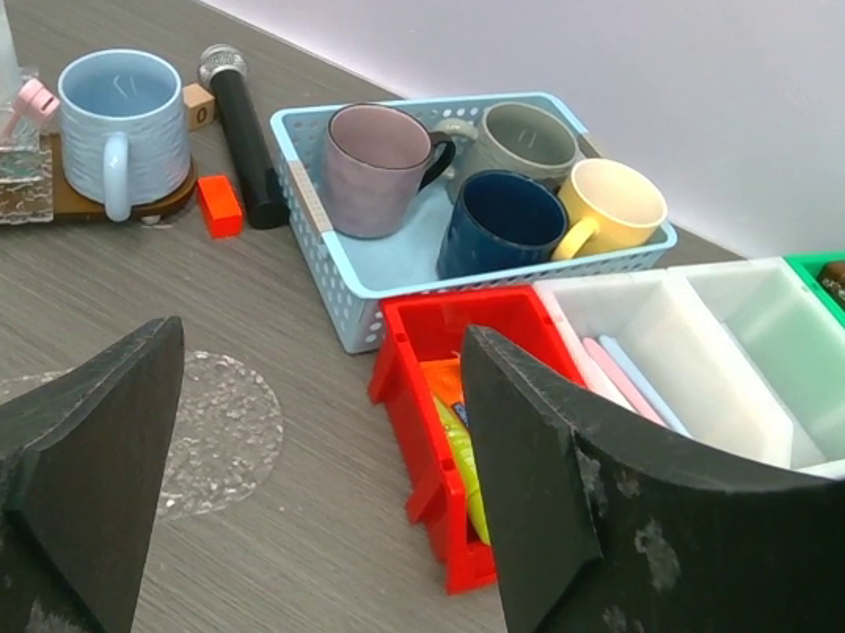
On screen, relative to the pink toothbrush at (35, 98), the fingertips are lower.
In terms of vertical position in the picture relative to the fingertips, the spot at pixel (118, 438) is further down.
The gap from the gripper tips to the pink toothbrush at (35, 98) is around 12.3 inches.
